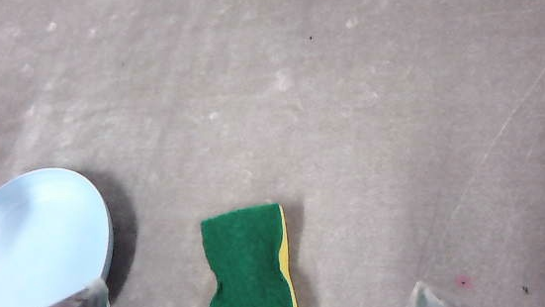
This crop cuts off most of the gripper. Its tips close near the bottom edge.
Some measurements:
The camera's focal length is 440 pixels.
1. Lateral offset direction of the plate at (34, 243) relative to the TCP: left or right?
Left
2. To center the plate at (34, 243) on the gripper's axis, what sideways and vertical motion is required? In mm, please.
226 millimeters left and 119 millimeters down
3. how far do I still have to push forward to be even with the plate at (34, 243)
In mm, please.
Approx. 287 millimeters
